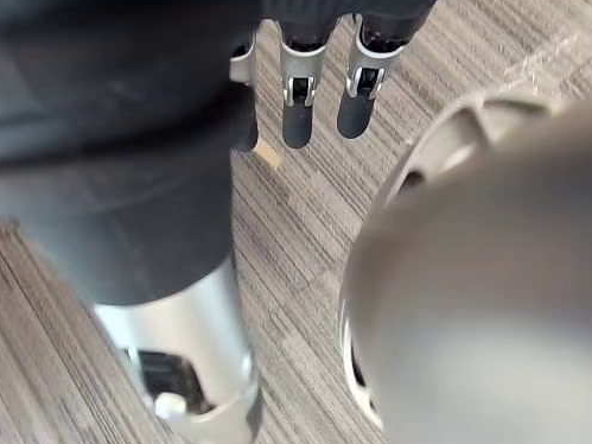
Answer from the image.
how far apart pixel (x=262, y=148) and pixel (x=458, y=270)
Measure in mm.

approx. 546 mm

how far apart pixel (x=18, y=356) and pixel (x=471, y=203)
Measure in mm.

approx. 923 mm

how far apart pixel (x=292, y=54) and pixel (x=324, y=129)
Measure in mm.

approx. 459 mm

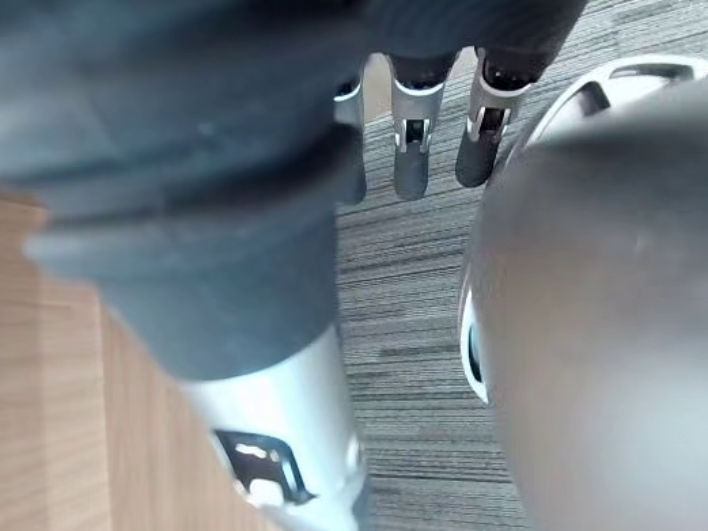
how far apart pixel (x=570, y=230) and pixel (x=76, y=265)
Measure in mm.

approx. 100 mm

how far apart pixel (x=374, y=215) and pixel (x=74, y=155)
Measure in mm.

approx. 656 mm

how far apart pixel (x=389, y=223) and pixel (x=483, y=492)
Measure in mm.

approx. 429 mm

